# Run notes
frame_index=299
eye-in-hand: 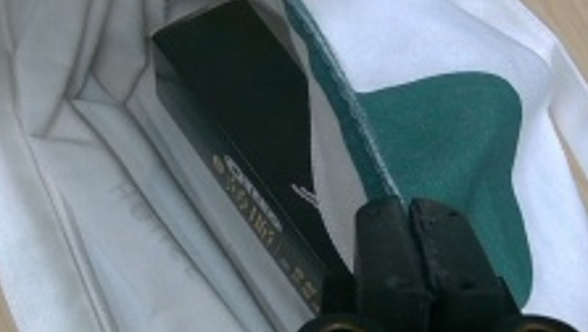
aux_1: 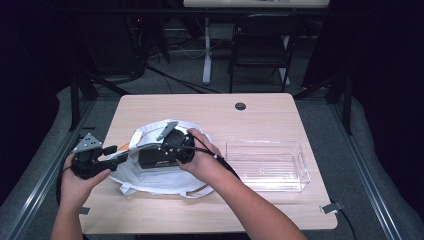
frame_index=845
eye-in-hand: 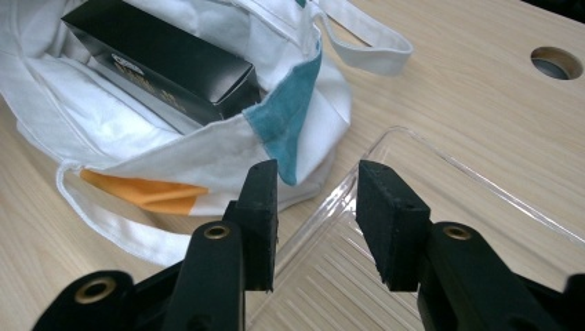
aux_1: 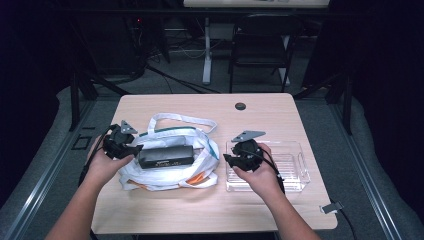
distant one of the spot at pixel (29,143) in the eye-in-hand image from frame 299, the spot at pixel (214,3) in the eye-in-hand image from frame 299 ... the spot at pixel (214,3) in the eye-in-hand image from frame 299
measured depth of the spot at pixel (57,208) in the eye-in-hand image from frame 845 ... 23.9 cm
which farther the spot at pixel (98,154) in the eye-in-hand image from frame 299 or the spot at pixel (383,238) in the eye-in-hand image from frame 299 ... the spot at pixel (98,154) in the eye-in-hand image from frame 299
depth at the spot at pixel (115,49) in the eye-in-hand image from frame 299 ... 30.0 cm
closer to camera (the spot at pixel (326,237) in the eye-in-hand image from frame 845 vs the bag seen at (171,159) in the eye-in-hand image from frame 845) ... the bag seen at (171,159) in the eye-in-hand image from frame 845
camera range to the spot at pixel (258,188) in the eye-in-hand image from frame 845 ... 8.5 cm
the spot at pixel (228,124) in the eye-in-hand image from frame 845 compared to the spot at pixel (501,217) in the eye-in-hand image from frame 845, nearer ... the spot at pixel (228,124) in the eye-in-hand image from frame 845
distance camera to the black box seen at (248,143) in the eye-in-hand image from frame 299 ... 24.3 cm
